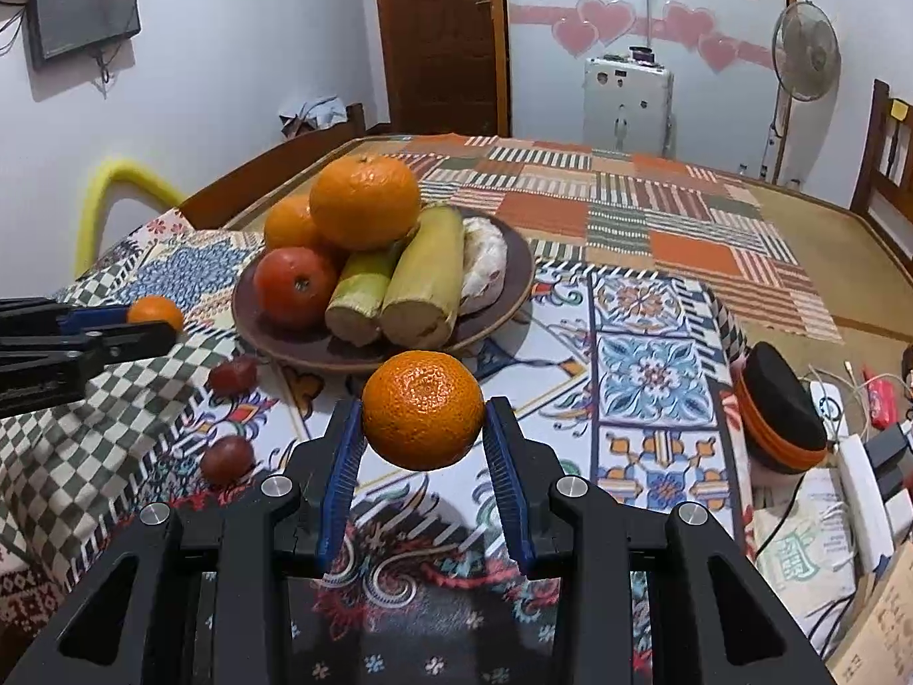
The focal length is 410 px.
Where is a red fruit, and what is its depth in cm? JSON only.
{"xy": [296, 281], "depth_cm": 21.3}
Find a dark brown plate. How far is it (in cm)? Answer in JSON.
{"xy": [315, 350], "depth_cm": 21.5}
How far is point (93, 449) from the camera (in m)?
0.176
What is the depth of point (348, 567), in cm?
13.1
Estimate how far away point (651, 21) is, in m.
1.331
